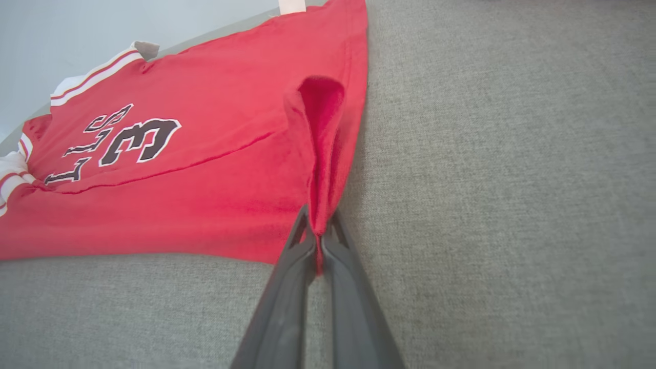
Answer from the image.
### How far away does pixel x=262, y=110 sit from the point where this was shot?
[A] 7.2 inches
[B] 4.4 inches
[A]

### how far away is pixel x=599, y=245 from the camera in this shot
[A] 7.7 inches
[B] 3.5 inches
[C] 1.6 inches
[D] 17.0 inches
[B]

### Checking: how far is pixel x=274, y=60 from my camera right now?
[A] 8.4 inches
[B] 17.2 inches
[A]

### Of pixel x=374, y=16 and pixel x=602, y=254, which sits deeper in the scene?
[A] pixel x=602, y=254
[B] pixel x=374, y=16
[B]

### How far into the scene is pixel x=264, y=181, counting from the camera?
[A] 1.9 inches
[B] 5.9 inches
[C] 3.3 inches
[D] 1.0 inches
[B]

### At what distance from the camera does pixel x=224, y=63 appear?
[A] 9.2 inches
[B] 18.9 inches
[A]

